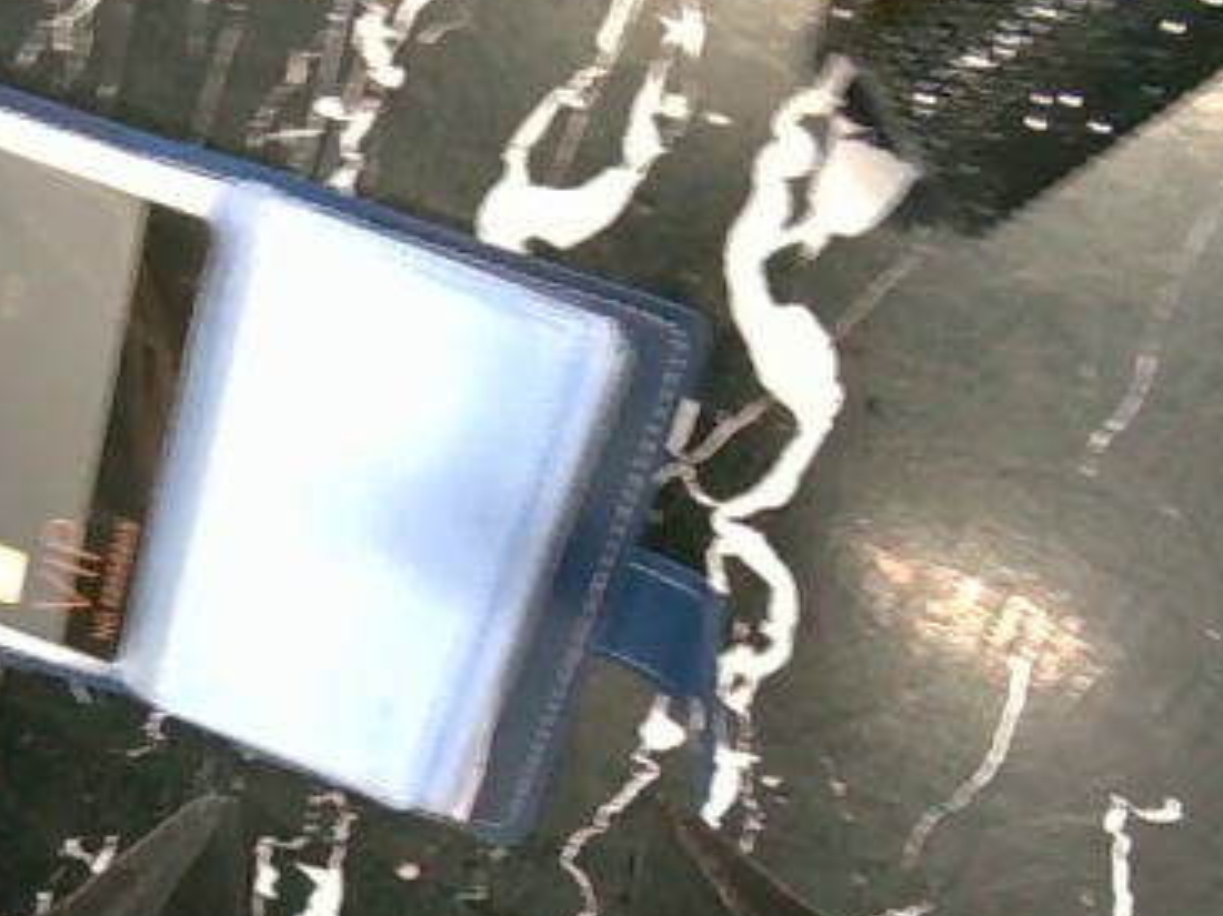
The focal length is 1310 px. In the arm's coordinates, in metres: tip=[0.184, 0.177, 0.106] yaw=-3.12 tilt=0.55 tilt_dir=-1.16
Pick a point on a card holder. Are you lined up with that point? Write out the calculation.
Card holder: pixel (184, 428)
Where the gripper would land: (554, 601)
Error right in the image ≈ -0.063 m
Error up in the image ≈ 0.028 m
Image right, in the arm's axes = (cos(yaw), sin(yaw)) = (cos(-3.12), sin(-3.12)) = (-1.000, -0.022)
Image up, in the arm's axes = (-sin(yaw), cos(yaw)) = (0.022, -1.000)
Move = error right × image right + error up × image up = -0.063 × (-1.000, -0.022) + 0.028 × (0.022, -1.000) = (0.064, -0.027) m
Goal = tip + move = (0.184, 0.177) + (0.064, -0.027) = (0.248, 0.150) m
Distance to move = √(0.064² + (-0.027)²) = 0.069 m
Lined up (within 0.02 m)? 0.069 ≥ 0.02, so no
